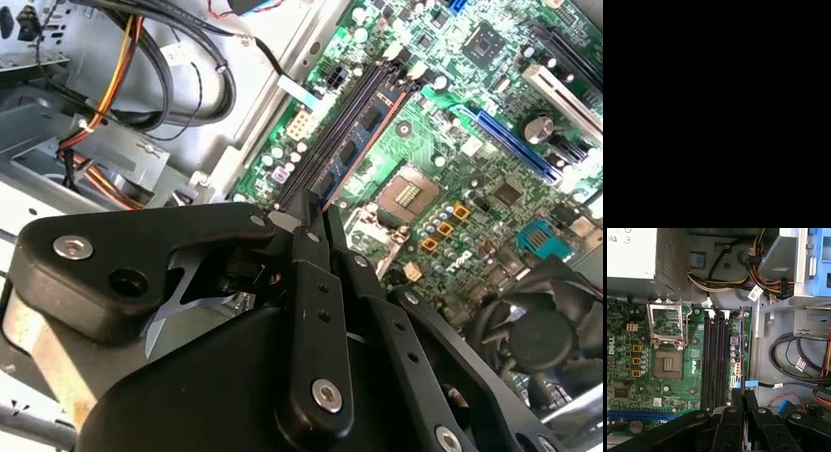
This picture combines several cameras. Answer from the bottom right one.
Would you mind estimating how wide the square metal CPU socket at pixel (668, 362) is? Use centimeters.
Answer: approx. 4.0 centimeters
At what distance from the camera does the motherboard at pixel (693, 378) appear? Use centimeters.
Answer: approx. 30.0 centimeters
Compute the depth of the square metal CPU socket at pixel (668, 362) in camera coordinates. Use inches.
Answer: approx. 11.7 inches
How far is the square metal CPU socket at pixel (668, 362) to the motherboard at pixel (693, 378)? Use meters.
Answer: approx. 0.044 meters
